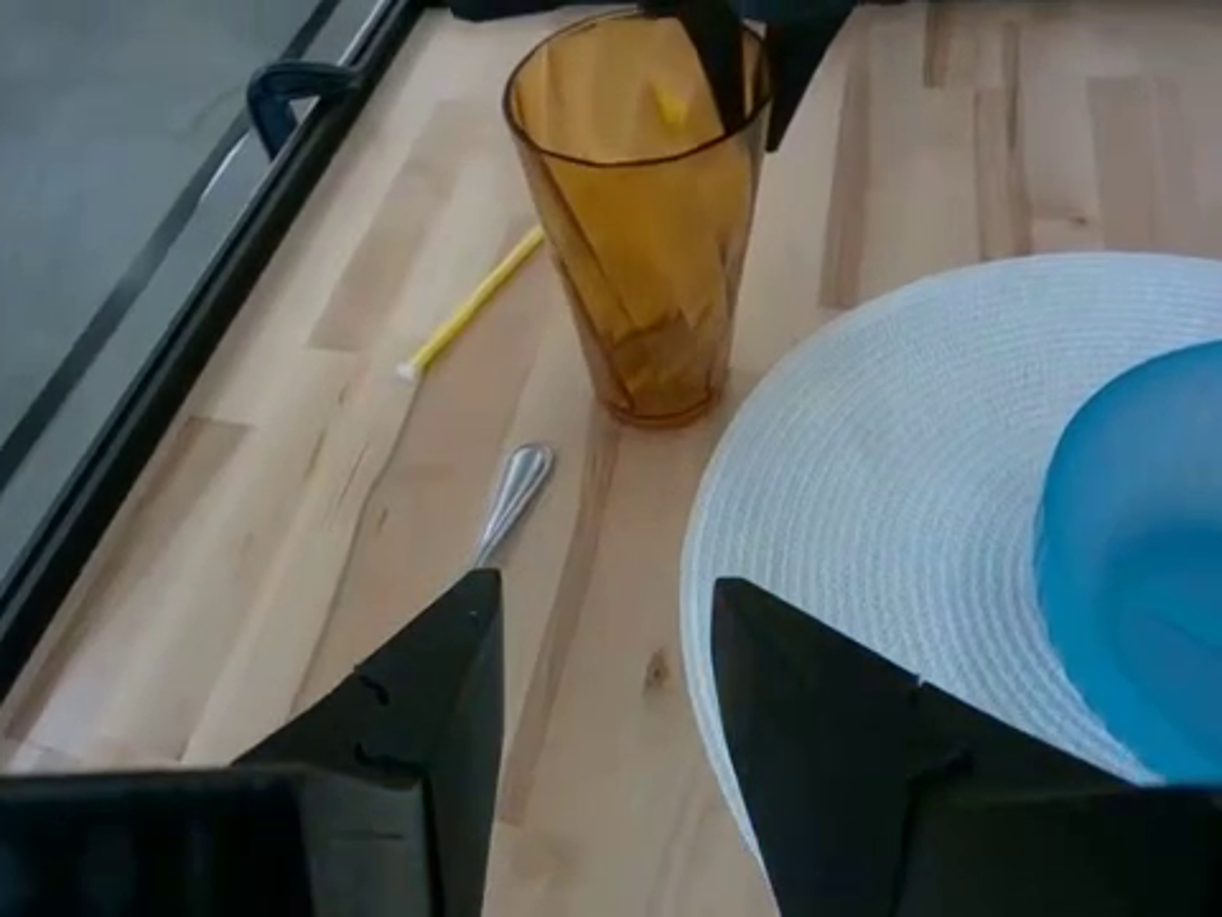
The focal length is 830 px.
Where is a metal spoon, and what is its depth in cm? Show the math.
Position in the image: (525, 469)
Edge pixels: (472, 560), (541, 445)
Size in pixels = √((541 − 472)² + (560 − 445)²) = 134 px
True size ≈ 6.4 cm
Depth = focal length × true size / size in pixels = 830 × 6.4 / 134 = 39.6 cm
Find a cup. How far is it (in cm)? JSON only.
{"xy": [640, 169], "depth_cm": 25.7}
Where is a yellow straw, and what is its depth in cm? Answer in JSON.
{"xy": [413, 368], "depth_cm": 42.4}
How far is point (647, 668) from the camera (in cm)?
32.2
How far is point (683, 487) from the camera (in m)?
0.364
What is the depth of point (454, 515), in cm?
37.6
